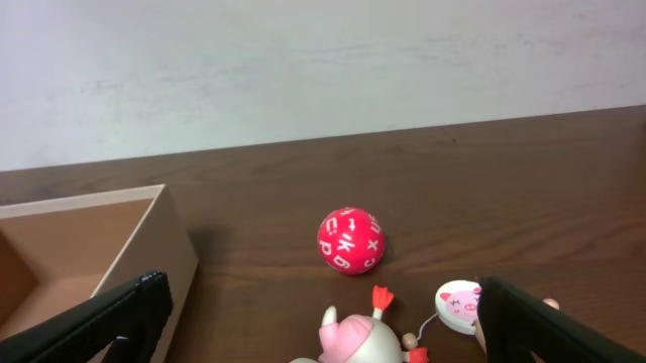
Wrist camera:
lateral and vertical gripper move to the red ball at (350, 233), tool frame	right 2.6 cm; down 8.9 cm
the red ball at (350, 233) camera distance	28.4 cm
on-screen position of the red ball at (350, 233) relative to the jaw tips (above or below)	above
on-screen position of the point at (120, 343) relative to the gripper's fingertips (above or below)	below
